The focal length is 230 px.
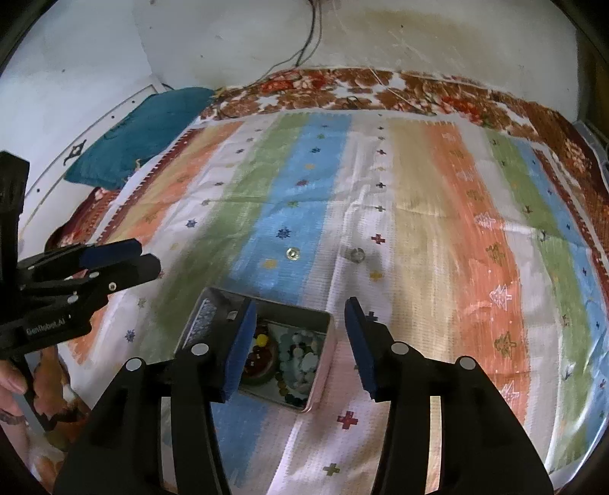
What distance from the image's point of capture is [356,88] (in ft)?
2.153

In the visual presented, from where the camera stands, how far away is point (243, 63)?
2.459ft

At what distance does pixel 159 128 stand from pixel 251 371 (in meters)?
0.859

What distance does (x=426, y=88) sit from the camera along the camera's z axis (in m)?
0.570

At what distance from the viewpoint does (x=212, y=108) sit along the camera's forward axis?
2.564 ft

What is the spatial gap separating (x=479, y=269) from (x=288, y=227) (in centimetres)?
28.6

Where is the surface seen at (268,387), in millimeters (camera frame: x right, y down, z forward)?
(-38, 148, 217)

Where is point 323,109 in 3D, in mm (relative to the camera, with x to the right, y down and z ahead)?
(60, -424, 621)

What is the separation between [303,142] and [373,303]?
402 mm

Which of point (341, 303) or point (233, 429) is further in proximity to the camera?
point (341, 303)

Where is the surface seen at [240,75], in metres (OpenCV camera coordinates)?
(-0.280, -0.766, 0.802)

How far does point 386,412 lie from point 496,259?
0.256 meters

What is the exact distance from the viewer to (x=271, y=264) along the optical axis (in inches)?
12.58

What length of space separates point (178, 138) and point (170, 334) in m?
0.739

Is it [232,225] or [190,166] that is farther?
[190,166]

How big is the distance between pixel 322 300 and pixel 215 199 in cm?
29.9

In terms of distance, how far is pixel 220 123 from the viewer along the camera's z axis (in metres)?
0.702

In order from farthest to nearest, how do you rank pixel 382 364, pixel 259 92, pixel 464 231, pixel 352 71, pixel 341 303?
pixel 259 92 → pixel 352 71 → pixel 464 231 → pixel 341 303 → pixel 382 364

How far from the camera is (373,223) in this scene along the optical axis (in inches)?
12.86

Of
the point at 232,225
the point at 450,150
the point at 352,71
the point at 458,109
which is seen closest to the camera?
the point at 232,225

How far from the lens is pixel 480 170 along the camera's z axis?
377mm

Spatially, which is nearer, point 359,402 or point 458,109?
point 359,402

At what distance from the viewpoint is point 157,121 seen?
652 millimetres
